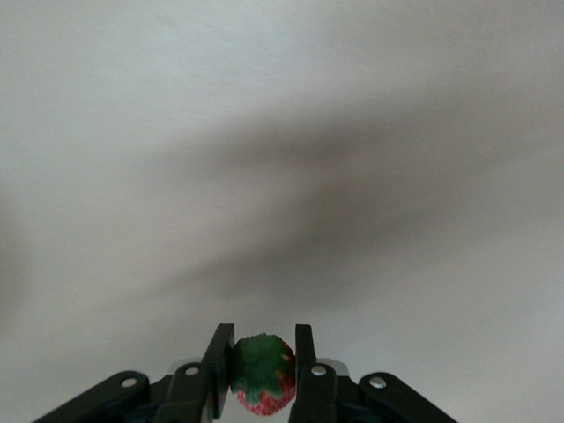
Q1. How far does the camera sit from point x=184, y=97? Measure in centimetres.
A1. Around 19.5 centimetres.

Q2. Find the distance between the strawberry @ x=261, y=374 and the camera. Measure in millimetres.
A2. The strawberry @ x=261, y=374 sits about 134 millimetres away.

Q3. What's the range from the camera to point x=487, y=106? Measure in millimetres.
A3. Close to 206 millimetres.

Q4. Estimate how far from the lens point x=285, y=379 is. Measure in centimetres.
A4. Its depth is about 13.6 centimetres.

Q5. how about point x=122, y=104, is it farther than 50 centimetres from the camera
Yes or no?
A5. no

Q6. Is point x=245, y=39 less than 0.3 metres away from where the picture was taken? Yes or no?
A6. yes

